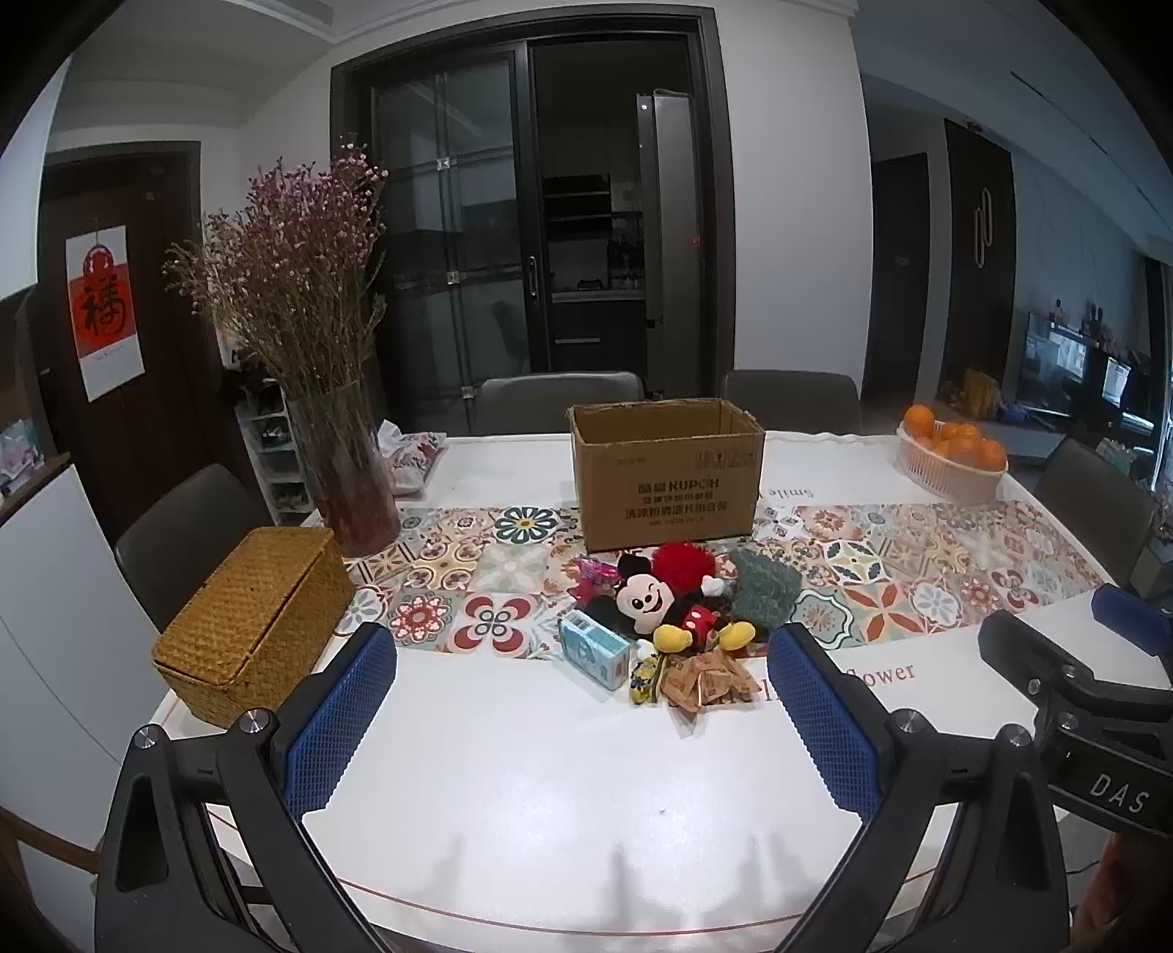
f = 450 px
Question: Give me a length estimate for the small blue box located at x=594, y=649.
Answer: Approx. 7.9 cm.

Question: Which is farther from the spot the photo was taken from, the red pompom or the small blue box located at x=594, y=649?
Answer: The red pompom.

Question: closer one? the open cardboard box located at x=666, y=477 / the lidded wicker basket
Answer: The lidded wicker basket.

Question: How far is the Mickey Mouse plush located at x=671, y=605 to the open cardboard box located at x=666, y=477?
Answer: Approx. 16.5 cm.

